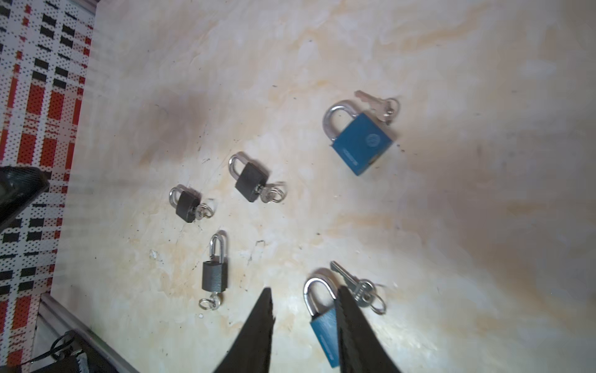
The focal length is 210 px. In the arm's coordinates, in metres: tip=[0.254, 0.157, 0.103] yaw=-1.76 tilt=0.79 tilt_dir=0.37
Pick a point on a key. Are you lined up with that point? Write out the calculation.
Key: pixel (386, 109)
Going straight down, the gripper lands at: (352, 265)
Offset right in the image ≈ 0.036 m
Offset up in the image ≈ 0.120 m
Image right, in the arm's axes = (cos(yaw), sin(yaw)) = (cos(-1.76), sin(-1.76)) = (-0.188, -0.982)
Image up, in the arm's axes = (-sin(yaw), cos(yaw)) = (0.982, -0.188)
Move = offset right × image right + offset up × image up = 0.036 × (-0.188, -0.982) + 0.120 × (0.982, -0.188) = (0.111, -0.058) m
Target = tip + move = (0.254, 0.157) + (0.111, -0.058) = (0.365, 0.099) m
Distance to move = √(0.111² + (-0.058)²) = 0.125 m
Lined up (within 0.02 m)? 0.125 ≥ 0.02, so no
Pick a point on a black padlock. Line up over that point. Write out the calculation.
Black padlock: pixel (251, 180)
Going straight down, the gripper lands at: (352, 265)
Offset right in the image ≈ -0.100 m
Offset up in the image ≈ 0.075 m
Image right, in the arm's axes = (cos(yaw), sin(yaw)) = (cos(-1.76), sin(-1.76)) = (-0.188, -0.982)
Image up, in the arm's axes = (-sin(yaw), cos(yaw)) = (0.982, -0.188)
Move = offset right × image right + offset up × image up = -0.100 × (-0.188, -0.982) + 0.075 × (0.982, -0.188) = (0.092, 0.084) m
Target = tip + move = (0.254, 0.157) + (0.092, 0.084) = (0.346, 0.241) m
Distance to move = √(0.092² + 0.084²) = 0.125 m
Lined up before the move (within 0.02 m)? 0.125 ≥ 0.02, so no
